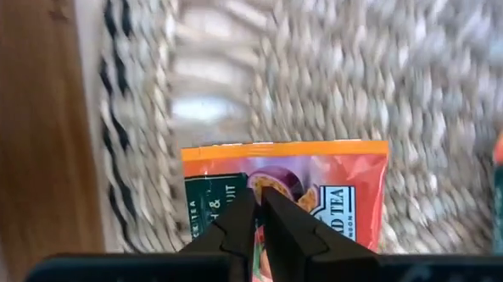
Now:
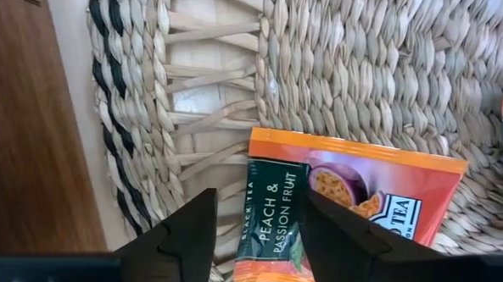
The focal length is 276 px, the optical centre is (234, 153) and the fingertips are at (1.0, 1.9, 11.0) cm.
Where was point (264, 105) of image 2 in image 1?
[257, 122]
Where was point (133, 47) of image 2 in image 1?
[139, 53]
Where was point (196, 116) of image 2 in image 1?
[190, 123]
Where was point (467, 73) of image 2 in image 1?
[464, 113]
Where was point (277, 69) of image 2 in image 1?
[273, 87]
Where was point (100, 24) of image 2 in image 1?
[111, 27]
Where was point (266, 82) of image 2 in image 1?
[262, 99]
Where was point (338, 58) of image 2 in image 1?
[335, 83]
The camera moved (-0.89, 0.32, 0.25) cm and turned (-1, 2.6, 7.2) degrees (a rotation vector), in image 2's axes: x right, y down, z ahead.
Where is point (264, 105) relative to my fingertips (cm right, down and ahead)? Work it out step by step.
Same point in image 1: (257, 122)
Lens distortion: small
With the camera's turn undone = (257, 122) rotated by (1, -2.6, -7.2) degrees = (240, 115)
Shift in x = 240 - 264 = -24 px
Pixels from centre = 240 - 234 = 6 px
Depth = (focal length × move right - pixels from centre × move ahead) / shift = (276 × (-0.89) - 6 × 0.25) / (-24) = (-245.64 - 1.5) / (-24) = -247.14 / (-24) = 10.3 cm
Right of the camera = (x - centre x) × depth / focal length = (264 - 234) × 10.3 / 276 = 1.1 cm
Down from the camera = (y - centre y) × depth / focal length = (105 - 153) × 10.3 / 276 = -1.8 cm
From the fingertips = (right, down, depth) - fingertips = (1.1, -1.8, 10.3) - (1.0, 1.9, 11.0) = (0.1, -3.7, -0.7) cm
Between the fingers? no
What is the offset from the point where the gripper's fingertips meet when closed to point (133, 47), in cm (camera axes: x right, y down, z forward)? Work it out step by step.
Same point in image 1: (139, 53)
Lens distortion: small
With the camera's turn undone = (139, 53) rotated by (1, -2.6, -7.2) degrees = (112, 60)
Shift in x = 112 - 133 = -21 px
Pixels from centre = 112 - 234 = -122 px
Depth = (focal length × move right - pixels from centre × move ahead) / shift = (276 × (-0.89) - (-122) × 0.25) / (-21) = (-245.64 - (-30.5)) / (-21) = -215.14 / (-21) = 10.2 cm
Right of the camera = (x - centre x) × depth / focal length = (133 - 234) × 10.2 / 276 = -3.7 cm
Down from the camera = (y - centre y) × depth / focal length = (47 - 153) × 10.2 / 276 = -3.9 cm
From the fingertips = (right, down, depth) - fingertips = (-3.7, -3.9, 10.2) - (1.0, 1.9, 11.0) = (-4.7, -5.8, -0.8) cm
Between the fingers? no
